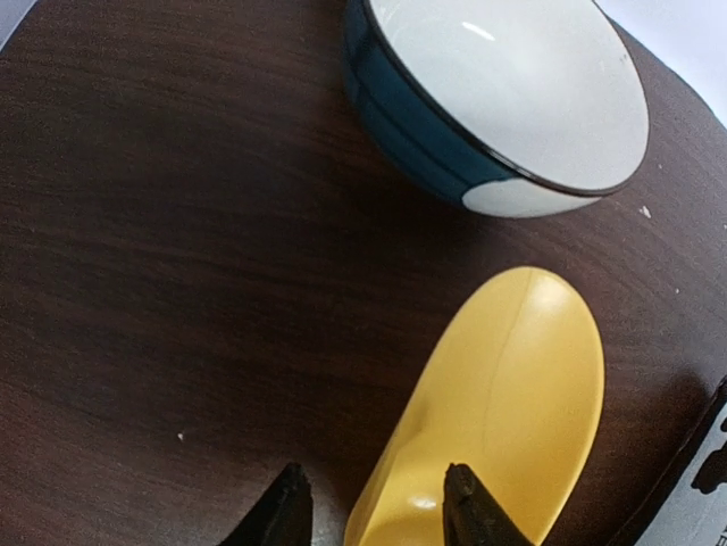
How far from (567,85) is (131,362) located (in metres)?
0.185

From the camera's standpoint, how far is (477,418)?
94mm

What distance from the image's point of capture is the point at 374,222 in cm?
13.6

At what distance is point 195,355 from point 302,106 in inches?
3.86

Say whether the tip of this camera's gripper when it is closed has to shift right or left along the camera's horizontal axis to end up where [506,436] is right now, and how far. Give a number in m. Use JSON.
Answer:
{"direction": "right", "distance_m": 0.036}

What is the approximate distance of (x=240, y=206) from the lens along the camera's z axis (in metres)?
0.123

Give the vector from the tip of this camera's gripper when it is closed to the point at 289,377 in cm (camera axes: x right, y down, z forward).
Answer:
(-2.9, -2.3, 2.9)

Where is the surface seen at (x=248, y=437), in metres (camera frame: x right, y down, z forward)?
(-0.041, 0.050, 0.115)

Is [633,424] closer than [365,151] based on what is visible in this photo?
No

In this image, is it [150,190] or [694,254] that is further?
[694,254]

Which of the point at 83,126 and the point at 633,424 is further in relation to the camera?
the point at 633,424

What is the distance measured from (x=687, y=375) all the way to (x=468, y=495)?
0.710ft

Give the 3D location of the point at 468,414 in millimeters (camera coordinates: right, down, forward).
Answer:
(25, 33, 93)

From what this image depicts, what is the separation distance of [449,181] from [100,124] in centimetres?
12.9

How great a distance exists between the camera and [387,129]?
100 mm

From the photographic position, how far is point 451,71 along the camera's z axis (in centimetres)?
12.7

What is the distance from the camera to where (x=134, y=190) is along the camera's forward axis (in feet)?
0.371

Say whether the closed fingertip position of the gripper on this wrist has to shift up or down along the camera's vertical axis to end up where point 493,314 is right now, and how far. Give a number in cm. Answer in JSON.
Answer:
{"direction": "up", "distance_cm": 4.6}

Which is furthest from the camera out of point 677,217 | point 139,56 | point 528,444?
point 677,217

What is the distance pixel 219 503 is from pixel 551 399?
0.111 meters

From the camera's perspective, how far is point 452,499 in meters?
0.074

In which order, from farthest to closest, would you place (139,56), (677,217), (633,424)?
(677,217), (633,424), (139,56)

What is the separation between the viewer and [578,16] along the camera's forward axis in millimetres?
110

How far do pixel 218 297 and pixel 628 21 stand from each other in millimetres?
387

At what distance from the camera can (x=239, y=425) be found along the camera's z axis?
0.377ft

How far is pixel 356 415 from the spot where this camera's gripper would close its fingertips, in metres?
0.035

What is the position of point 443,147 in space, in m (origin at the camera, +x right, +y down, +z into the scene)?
(0.018, -0.034, 0.090)
